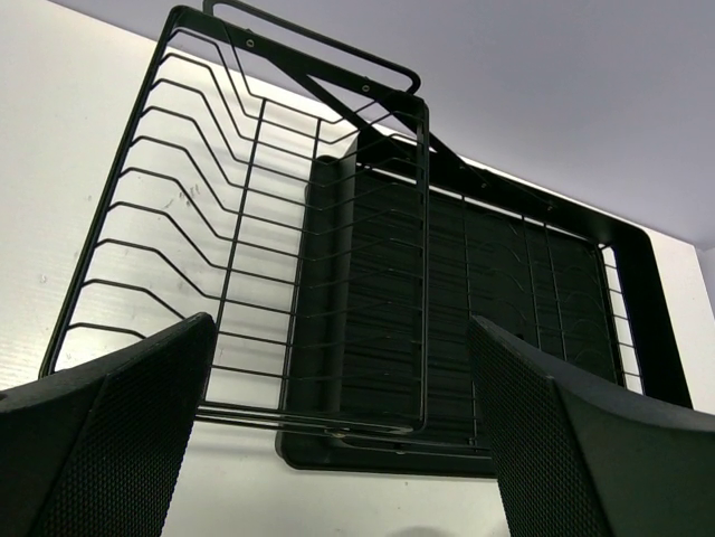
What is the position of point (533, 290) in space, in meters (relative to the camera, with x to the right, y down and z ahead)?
(0.210, 0.022, 0.515)

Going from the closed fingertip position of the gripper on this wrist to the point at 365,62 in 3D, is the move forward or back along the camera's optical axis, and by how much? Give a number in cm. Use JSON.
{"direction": "forward", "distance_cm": 18.4}

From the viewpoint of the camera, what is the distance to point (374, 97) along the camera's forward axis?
357 millimetres

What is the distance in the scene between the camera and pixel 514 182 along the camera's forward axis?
476mm

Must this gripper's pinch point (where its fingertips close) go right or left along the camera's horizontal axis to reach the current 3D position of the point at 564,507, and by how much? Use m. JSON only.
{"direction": "right", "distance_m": 0.045}

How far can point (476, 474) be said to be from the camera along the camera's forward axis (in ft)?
1.371

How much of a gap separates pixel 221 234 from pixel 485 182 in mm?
280

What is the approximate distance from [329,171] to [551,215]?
277mm

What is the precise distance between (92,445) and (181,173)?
0.391m

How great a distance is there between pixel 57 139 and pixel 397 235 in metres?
0.334

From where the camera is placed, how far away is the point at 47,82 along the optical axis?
15.90 inches

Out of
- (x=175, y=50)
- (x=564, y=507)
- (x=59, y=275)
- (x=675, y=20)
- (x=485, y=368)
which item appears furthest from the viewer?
(x=175, y=50)

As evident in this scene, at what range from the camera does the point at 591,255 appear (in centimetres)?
59.3

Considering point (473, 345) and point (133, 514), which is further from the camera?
point (473, 345)

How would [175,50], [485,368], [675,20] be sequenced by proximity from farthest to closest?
[175,50] → [675,20] → [485,368]

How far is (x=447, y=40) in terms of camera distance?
43.7cm

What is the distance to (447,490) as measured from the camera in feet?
1.414

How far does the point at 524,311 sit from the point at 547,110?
0.785ft

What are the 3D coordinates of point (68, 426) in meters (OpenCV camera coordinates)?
(-0.049, 0.026, 0.074)

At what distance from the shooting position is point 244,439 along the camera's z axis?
1.217 ft

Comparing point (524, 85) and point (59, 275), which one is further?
point (524, 85)

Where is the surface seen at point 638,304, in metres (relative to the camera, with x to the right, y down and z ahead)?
(0.347, 0.041, 0.532)

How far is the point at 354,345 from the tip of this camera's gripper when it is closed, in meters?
0.270

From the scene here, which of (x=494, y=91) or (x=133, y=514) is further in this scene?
(x=494, y=91)

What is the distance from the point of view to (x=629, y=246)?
55.7 centimetres

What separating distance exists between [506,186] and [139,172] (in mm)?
376

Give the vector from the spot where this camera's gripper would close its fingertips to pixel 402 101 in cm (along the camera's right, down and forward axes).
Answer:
(4.4, -15.6, 20.7)
